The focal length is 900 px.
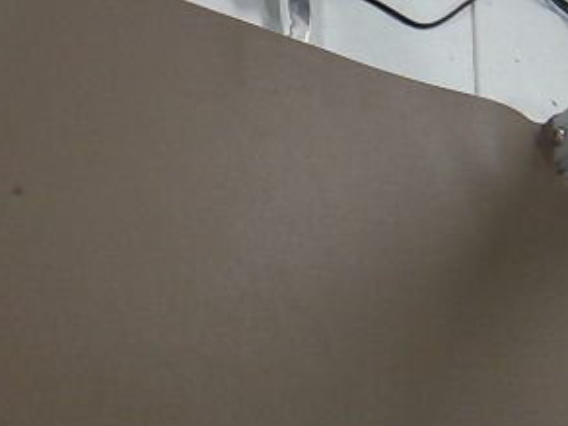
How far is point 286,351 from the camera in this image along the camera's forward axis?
13.58 inches

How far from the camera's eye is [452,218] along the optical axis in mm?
413

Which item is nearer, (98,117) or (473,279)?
(98,117)

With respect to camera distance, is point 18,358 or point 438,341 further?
point 438,341

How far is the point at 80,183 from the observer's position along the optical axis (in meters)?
0.34

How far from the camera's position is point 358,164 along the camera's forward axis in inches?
15.86

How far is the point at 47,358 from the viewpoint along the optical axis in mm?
303

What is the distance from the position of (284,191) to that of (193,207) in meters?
0.04

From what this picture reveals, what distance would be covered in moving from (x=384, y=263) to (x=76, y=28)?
0.527 ft

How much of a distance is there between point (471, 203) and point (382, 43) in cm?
21.4

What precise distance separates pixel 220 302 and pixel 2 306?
3.19 inches

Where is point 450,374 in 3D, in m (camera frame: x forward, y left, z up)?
(0.374, -0.068, -0.066)

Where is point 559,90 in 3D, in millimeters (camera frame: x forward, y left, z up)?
(665, -199, 89)

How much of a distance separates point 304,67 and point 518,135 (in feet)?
0.39

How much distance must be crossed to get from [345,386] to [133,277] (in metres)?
0.09

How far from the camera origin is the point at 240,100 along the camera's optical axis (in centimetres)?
39.0

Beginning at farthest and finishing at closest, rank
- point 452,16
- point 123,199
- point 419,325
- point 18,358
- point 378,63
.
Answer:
point 452,16, point 378,63, point 419,325, point 123,199, point 18,358

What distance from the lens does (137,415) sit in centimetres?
30.8

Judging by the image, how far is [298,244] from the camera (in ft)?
1.21

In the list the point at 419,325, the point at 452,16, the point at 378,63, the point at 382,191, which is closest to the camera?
the point at 419,325

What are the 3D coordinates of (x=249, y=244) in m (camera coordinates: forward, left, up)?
(0.359, 0.014, -0.012)

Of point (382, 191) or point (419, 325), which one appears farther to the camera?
point (382, 191)

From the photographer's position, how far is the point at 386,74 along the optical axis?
0.43 m
